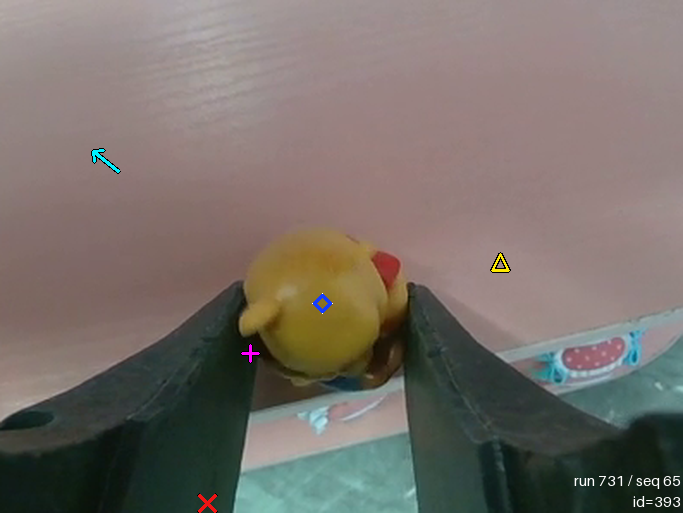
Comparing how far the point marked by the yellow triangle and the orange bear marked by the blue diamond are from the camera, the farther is the point marked by the yellow triangle.
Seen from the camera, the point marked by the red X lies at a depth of 10.3 cm.
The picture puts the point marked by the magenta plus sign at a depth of 13.9 cm.
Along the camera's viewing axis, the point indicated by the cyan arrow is 17.1 cm out.
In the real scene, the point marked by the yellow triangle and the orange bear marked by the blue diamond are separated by 5.9 cm, point to point.
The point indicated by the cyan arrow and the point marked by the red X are 10.3 cm apart.
